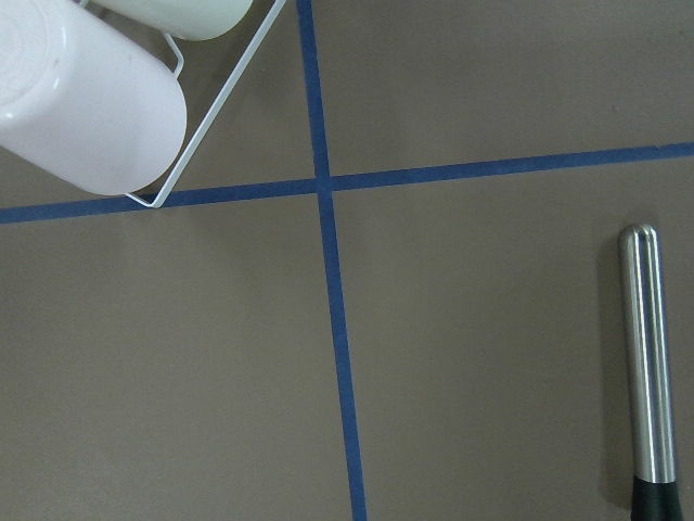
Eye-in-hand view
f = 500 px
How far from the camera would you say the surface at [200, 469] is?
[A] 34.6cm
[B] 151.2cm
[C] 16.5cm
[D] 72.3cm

A

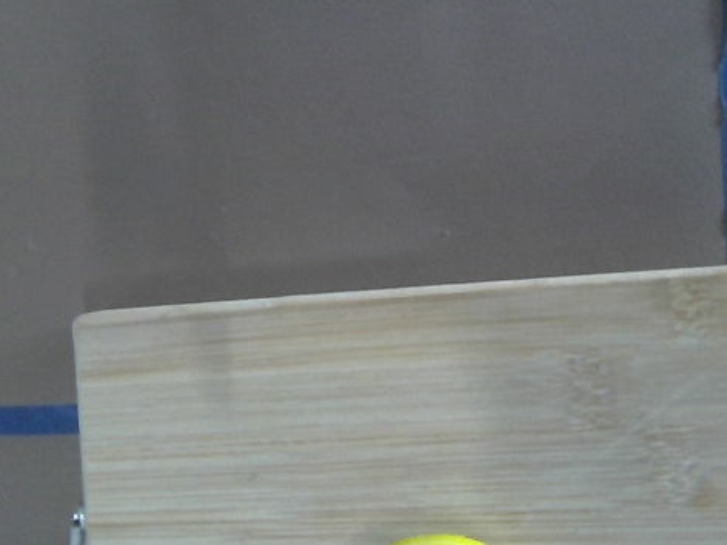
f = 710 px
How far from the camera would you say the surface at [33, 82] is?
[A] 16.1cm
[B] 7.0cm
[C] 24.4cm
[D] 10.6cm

C

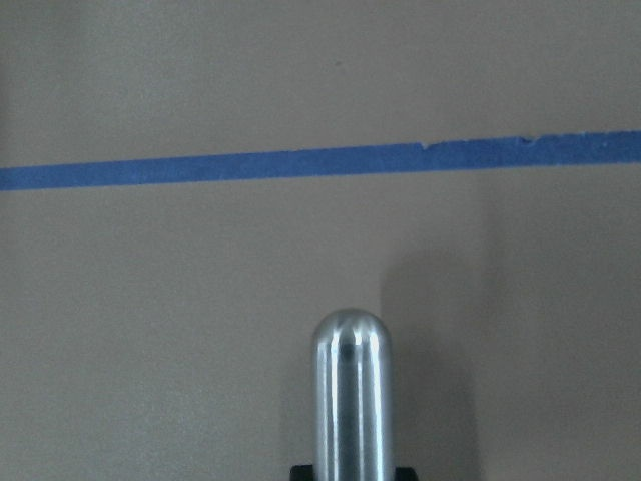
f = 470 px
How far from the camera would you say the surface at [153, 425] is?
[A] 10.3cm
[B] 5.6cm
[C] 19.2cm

C

